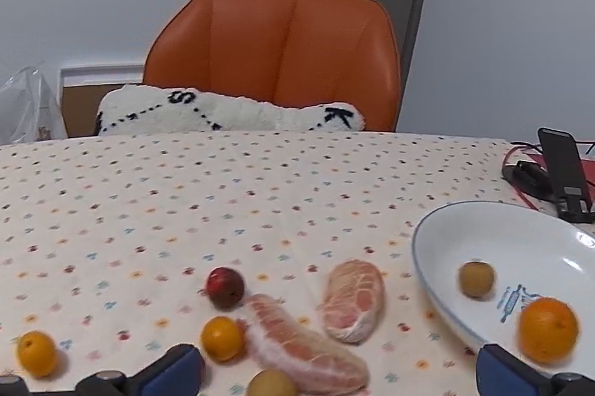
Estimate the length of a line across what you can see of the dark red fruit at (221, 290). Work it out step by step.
Physical span ≈ 2.6 cm
Opposite edges: (211, 301), (240, 273)
Apparent span = √((240 - 211)² + (301 - 273)²) = 40 px
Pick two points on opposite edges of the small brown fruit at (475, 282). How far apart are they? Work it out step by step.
Physical span ≈ 2.8 cm
Opposite edges: (474, 299), (478, 261)
Apparent span = √((478 - 474)² + (299 - 261)²) = 38 px
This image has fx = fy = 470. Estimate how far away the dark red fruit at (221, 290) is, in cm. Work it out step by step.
Distance from the camera = focal length · physical span / apparent span = 470 · 2.6 / 40 = 30.6 cm
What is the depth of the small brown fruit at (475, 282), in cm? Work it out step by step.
Distance from the camera = focal length · physical span / apparent span = 470 · 2.8 / 38 = 34.6 cm
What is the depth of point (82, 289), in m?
0.283
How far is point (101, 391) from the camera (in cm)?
8.5
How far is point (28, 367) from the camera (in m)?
0.207
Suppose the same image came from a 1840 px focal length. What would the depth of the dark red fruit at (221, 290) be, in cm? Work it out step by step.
Distance from the camera = focal length · physical span / apparent span = 1840 · 2.6 / 40 = 119.6 cm
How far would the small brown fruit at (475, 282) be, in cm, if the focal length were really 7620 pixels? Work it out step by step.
Distance from the camera = focal length · physical span / apparent span = 7620 · 2.8 / 38 = 561.5 cm
